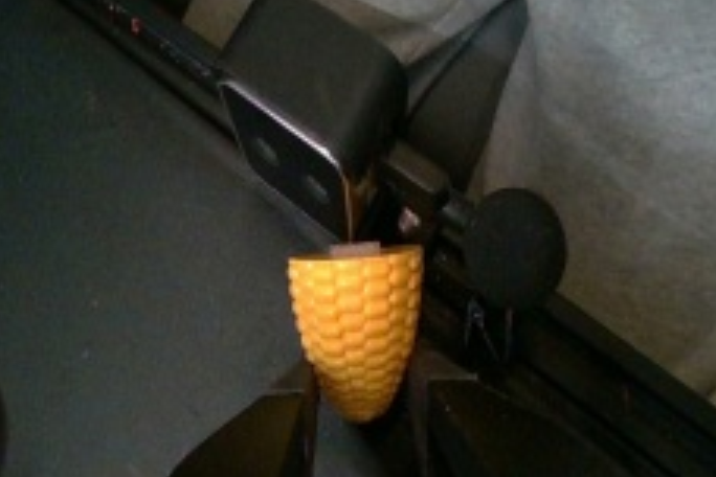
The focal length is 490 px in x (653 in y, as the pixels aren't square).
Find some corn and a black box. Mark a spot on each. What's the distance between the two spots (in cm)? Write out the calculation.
Corn: at (350, 327), depth ≈ 12.1 cm
Black box: at (325, 76), depth ≈ 12.1 cm
Offset across the image ≈ 4.7 cm
Depth offset = 12.1 - 12.1 = 0.0 cm
Straight-line distance = sqrt(offset across the image^2 + depth offset^2) = sqrt(4.7^2 + 0.0^2) = 4.7 cm
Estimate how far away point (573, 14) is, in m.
0.29
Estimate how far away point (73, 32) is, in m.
0.20
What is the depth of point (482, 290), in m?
0.13
